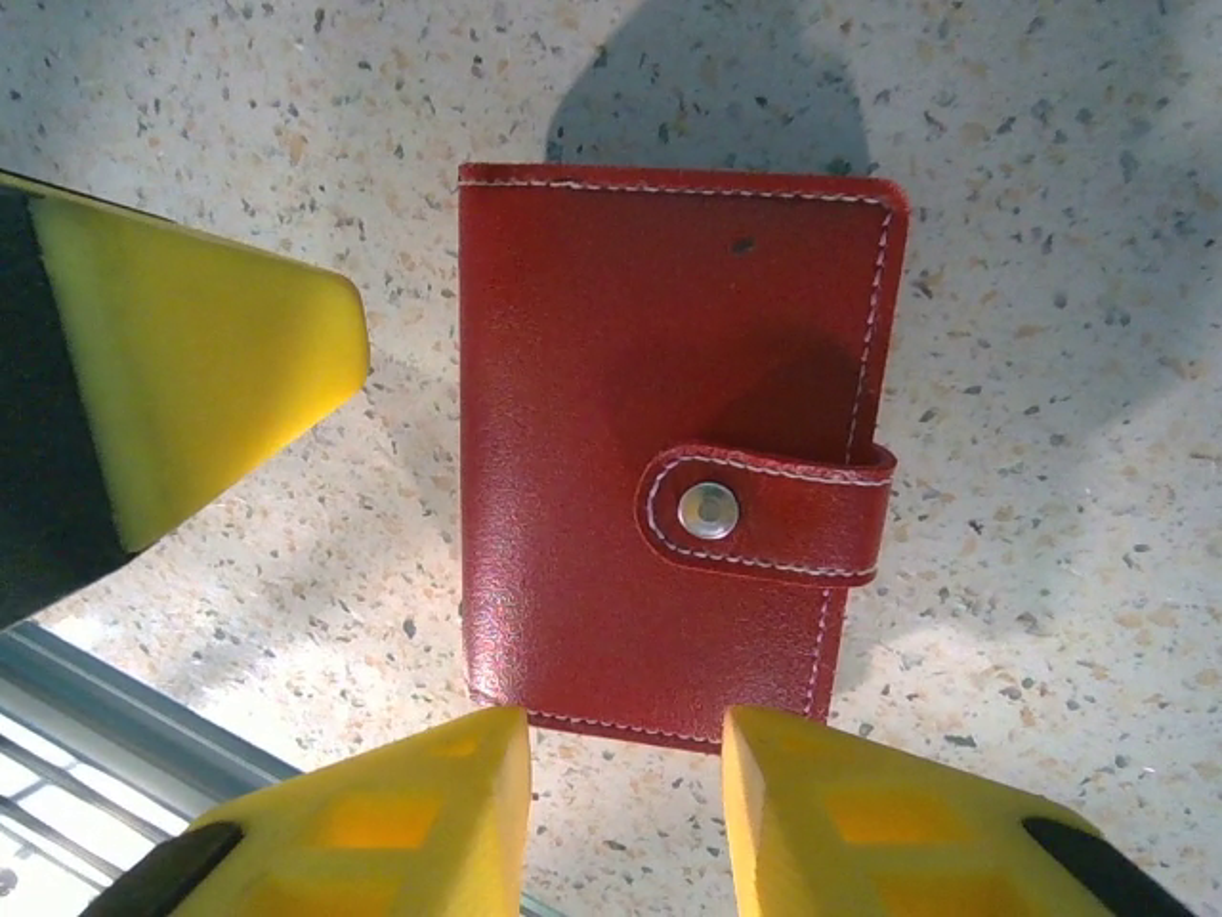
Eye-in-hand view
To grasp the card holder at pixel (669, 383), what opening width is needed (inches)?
2.9 in
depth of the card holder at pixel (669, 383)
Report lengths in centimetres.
12.1 cm
